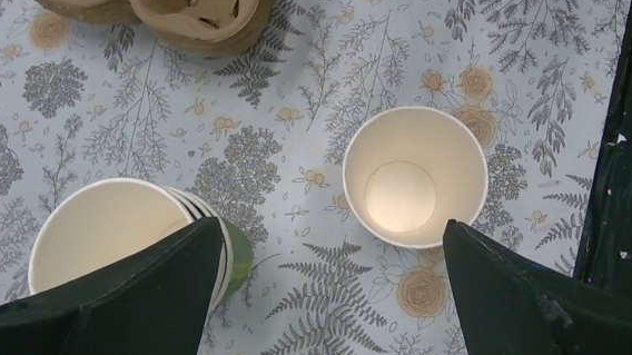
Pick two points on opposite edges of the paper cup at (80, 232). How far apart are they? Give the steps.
Actual size ≈ 7.5 cm
Opposite edges: (31, 254), (169, 194)
Size in the image = √((169 - 31)² + (254 - 194)²) = 150 px
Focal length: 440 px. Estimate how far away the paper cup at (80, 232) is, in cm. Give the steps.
Depth = focal length · actual size / size in the image = 440 · 7.5 / 150 = 22.0 cm
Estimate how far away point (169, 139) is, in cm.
39.3
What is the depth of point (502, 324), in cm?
9.9
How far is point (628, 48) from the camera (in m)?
0.384
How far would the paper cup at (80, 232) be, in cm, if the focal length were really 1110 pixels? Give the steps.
Depth = focal length · actual size / size in the image = 1110 · 7.5 / 150 = 55.5 cm
